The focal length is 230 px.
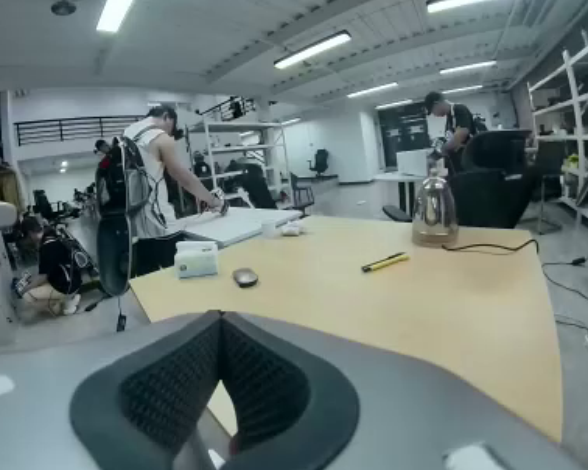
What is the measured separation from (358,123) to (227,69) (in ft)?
9.934

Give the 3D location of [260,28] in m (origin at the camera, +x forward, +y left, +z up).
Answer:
(2.367, 0.272, 2.664)

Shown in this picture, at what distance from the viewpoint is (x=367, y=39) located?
3.150m

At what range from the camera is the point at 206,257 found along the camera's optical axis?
69.7cm

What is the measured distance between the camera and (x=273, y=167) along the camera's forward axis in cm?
477.2

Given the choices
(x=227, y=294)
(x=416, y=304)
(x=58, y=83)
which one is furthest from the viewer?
(x=58, y=83)

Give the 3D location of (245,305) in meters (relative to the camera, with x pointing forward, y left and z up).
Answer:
(0.556, 0.111, -0.172)

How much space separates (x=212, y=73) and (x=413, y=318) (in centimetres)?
435.3

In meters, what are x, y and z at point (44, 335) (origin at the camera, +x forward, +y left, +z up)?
(1.215, 1.962, -0.971)

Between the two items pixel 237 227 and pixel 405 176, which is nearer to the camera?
pixel 237 227

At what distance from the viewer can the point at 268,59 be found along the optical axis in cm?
328.1

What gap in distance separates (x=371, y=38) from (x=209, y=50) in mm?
2613

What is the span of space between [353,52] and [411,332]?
473.1 centimetres

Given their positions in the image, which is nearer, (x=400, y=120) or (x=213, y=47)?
(x=213, y=47)

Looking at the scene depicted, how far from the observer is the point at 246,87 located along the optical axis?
13.537 feet

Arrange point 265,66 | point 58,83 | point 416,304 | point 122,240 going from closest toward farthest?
1. point 416,304
2. point 122,240
3. point 58,83
4. point 265,66

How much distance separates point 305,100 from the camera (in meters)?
4.901

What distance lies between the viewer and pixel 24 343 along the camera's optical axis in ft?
3.434

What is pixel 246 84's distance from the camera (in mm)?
4121

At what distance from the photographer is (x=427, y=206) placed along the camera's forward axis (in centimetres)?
75.7

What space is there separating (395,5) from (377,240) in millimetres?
3318

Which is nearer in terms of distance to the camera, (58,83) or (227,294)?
(227,294)

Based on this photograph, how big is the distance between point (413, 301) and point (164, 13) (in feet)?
9.931
